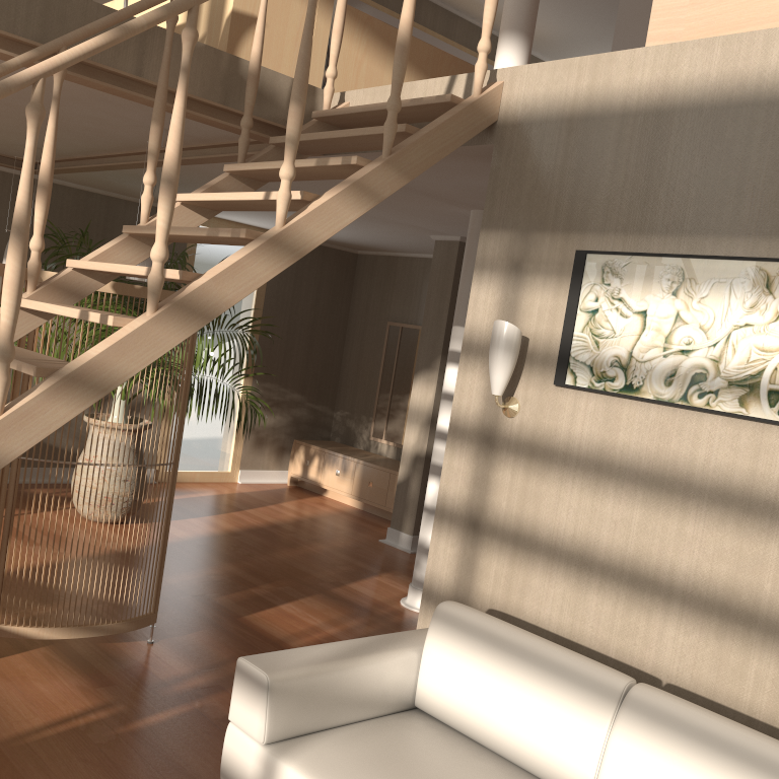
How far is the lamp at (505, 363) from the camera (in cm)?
333.3
